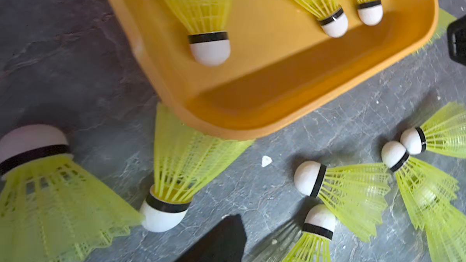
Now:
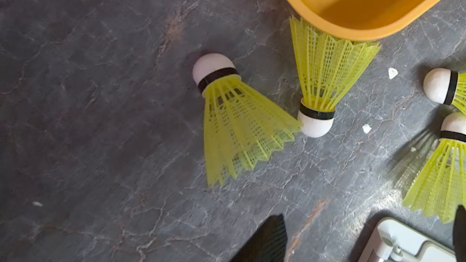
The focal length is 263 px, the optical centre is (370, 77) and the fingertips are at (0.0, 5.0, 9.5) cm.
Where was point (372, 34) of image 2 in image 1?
[243, 134]
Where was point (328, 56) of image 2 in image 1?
[192, 147]
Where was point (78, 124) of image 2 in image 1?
out of view
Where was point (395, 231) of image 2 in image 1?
out of view
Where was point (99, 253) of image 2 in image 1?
out of view
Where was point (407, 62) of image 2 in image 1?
[282, 152]
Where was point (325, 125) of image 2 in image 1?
[174, 218]
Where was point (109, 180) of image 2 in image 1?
out of view
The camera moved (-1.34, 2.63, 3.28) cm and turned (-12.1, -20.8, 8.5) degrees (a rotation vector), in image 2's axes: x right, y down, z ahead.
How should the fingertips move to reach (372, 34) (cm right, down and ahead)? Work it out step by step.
In image 1: (243, 134)
Lens distortion: small, but non-square pixels can throw off triangulation
Depth ≈ 15.1 cm
Right of the camera ≈ 0.1 cm
Down from the camera ≈ -2.3 cm
From the fingertips = (right, down, depth) - fingertips = (0.1, -2.3, 15.1) - (0.0, 5.0, 9.5) = (0.1, -7.3, 5.6) cm
Is that point where the fingertips would close? no
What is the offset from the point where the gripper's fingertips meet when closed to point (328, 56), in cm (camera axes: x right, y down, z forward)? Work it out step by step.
In image 1: (192, 147)
Lens distortion: small, but non-square pixels can throw off triangulation
Depth ≈ 16.3 cm
Right of the camera = (x - centre x) × depth / focal length = (328 - 370) × 16.3 / 263 = -2.6 cm
Down from the camera = (y - centre y) × depth / focal length = (56 - 77) × 16.3 / 263 = -1.3 cm
From the fingertips = (right, down, depth) - fingertips = (-2.6, -1.3, 16.3) - (0.0, 5.0, 9.5) = (-2.6, -6.3, 6.8) cm
Is that point where the fingertips would close? no
